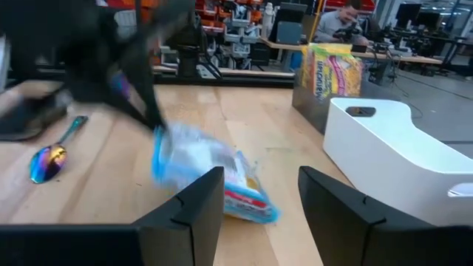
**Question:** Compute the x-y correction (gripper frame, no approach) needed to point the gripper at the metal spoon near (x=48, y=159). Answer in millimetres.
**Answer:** left by 233 mm / down by 70 mm

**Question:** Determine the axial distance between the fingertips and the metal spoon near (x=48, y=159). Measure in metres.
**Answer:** 0.15 m

